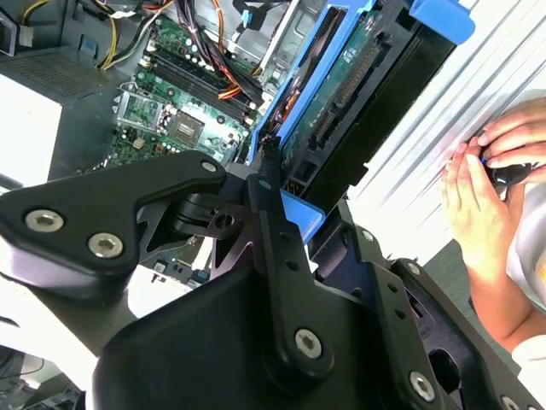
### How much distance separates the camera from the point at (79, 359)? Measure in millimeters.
About 62 mm.

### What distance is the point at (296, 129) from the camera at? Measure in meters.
About 0.147 m.

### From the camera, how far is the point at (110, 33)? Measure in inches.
About 17.0 in.

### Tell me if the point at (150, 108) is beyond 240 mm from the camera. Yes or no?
Yes.

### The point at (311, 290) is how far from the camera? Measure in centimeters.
About 7.9 cm.

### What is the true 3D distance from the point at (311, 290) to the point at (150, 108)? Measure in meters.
About 0.449 m.

